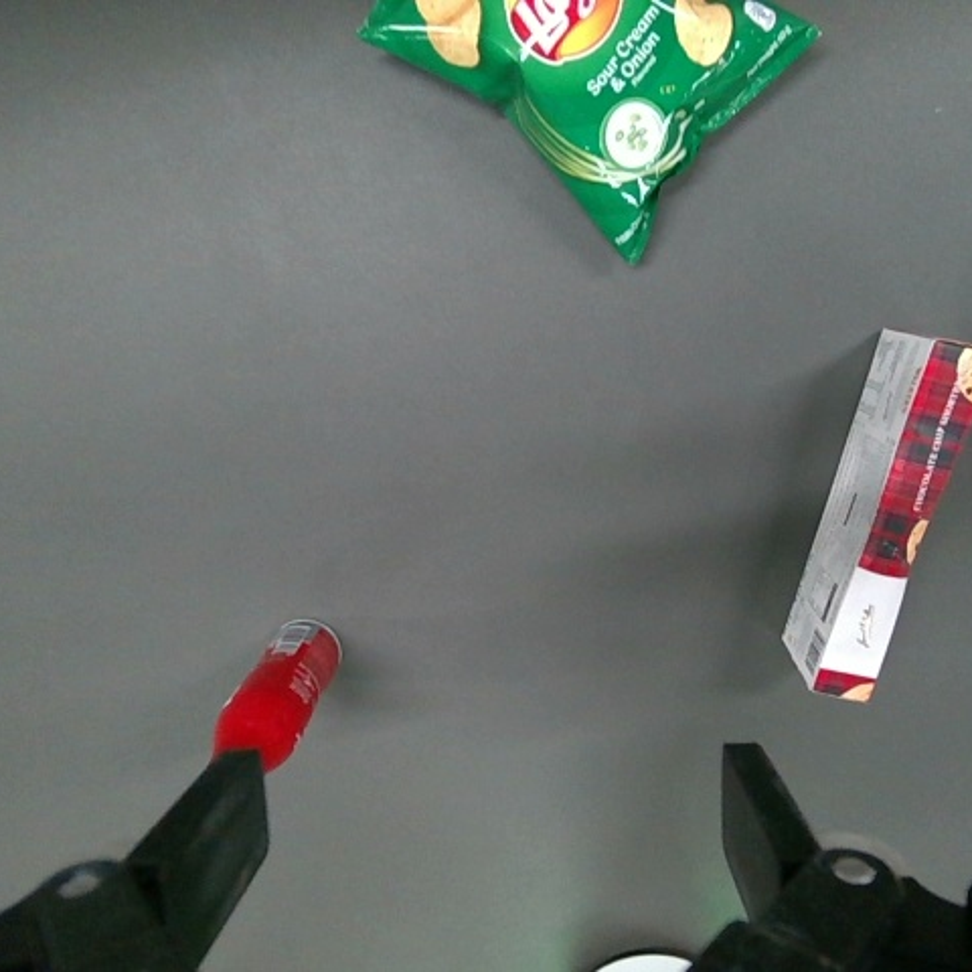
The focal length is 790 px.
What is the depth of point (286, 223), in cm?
51.2
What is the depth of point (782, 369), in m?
0.539
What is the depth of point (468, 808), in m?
0.633
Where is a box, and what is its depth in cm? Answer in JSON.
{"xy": [924, 393], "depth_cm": 45.5}
